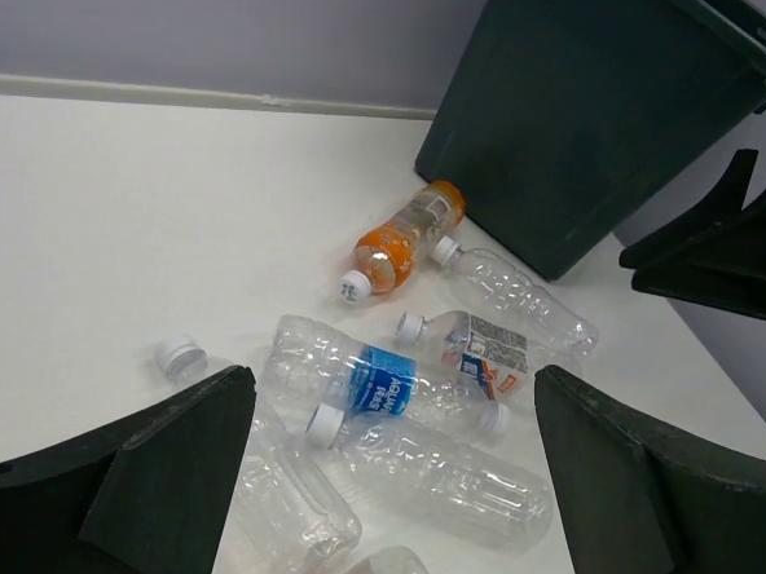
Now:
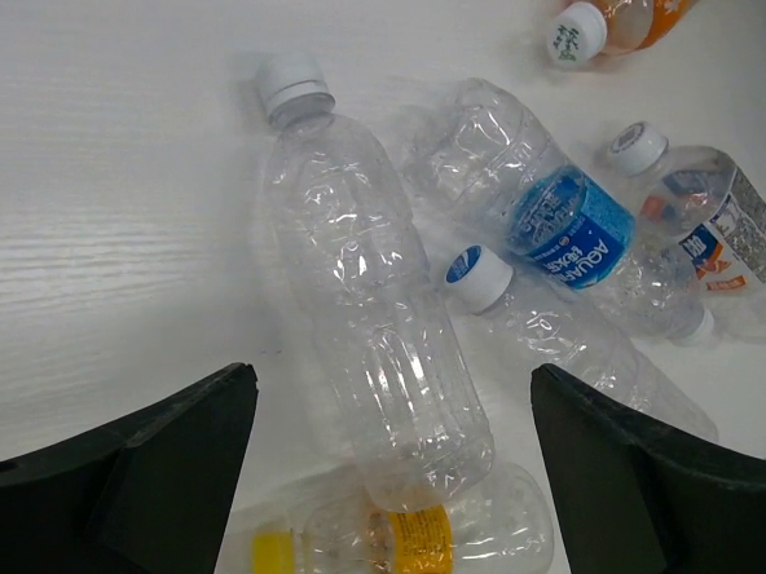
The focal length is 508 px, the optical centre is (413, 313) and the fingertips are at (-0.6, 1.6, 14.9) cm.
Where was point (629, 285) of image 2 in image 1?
[447, 407]
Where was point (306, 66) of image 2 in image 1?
[184, 338]
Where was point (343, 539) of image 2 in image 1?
out of view
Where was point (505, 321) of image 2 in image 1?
[352, 447]
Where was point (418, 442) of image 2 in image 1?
[302, 535]
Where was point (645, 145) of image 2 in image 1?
[409, 323]
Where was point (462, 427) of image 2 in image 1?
[329, 510]
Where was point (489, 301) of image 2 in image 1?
[333, 435]
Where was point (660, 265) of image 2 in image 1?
[465, 391]
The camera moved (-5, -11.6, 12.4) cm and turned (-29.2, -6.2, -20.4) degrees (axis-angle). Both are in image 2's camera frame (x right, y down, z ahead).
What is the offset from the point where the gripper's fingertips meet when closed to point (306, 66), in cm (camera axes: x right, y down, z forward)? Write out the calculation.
Same point in image 1: (184, 338)
Lens distortion: small
With the camera's turn undone = (184, 338) rotated by (29.2, 6.2, 20.4) degrees = (274, -15)
Parallax in y = -15 − 66 = -81 px
Pixels from centre = -15 − 313 = -328 px
Depth = (focal length × move down − pixels from centre × move ahead) / parallax = (508 × (-11.6) − (-328) × 12.4) / (-81) = (-5892.8 − (-4067.2)) / (-81) = -1825.6 / (-81) = 22.5 cm
Right of the camera ≈ -4.8 cm
Down from the camera ≈ -11.1 cm
From the fingertips = (right, down, depth) − fingertips = (-4.8, -11.1, 22.5) − (-0.6, 1.6, 14.9) = (-4.2, -12.7, 7.6) cm
Would the fingertips close on that exact spot? no
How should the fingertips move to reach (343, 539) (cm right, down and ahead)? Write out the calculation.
Same point in image 1: out of view, so can't triangulate
Depth ≈ 24.4 cm
Right of the camera = (x − centre x) × depth / focal length = (343 − 413) × 24.4 / 508 = -3.4 cm
Down from the camera = (y − centre y) × depth / focal length = (539 − 313) × 24.4 / 508 = 10.9 cm
From the fingertips = (right, down, depth) − fingertips = (-3.4, 10.9, 24.4) − (-0.6, 1.6, 14.9) = (-2.8, 9.3, 9.5) cm
Would the fingertips close on that exact spot? no
